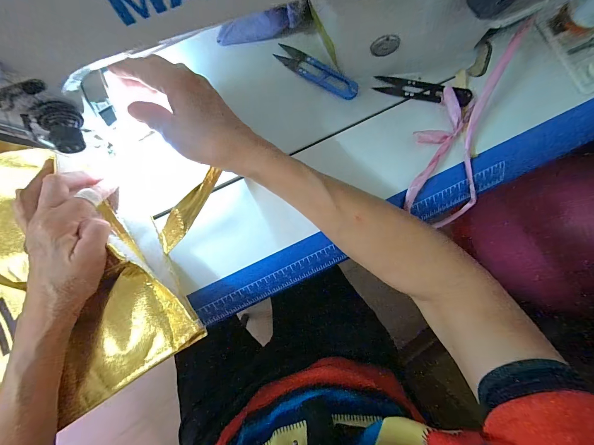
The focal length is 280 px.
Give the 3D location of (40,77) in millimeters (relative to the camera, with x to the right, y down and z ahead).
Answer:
(-142, -80, 152)

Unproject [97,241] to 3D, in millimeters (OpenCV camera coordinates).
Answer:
(-175, 17, 242)

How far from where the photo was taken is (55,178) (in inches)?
10.02

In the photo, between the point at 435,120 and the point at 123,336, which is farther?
the point at 435,120

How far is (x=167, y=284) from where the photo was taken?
27.0 cm

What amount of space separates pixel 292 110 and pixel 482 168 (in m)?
0.210

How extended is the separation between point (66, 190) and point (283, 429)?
33.6 centimetres

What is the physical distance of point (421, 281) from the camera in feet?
0.821

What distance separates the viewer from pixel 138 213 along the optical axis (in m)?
0.296

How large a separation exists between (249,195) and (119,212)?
0.448ft

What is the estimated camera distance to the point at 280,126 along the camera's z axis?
0.300 metres

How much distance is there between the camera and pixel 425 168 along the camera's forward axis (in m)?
0.282

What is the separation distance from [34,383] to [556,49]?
1.921 feet

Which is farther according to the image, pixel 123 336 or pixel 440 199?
pixel 440 199

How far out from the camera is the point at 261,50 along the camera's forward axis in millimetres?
308

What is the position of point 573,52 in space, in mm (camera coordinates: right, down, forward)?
(301, -186, 301)

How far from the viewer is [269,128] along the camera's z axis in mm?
299

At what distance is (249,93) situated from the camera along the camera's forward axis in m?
0.304

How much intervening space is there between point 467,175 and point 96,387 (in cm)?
41.6

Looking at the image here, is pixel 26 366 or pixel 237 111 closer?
pixel 26 366

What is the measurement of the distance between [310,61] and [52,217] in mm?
291
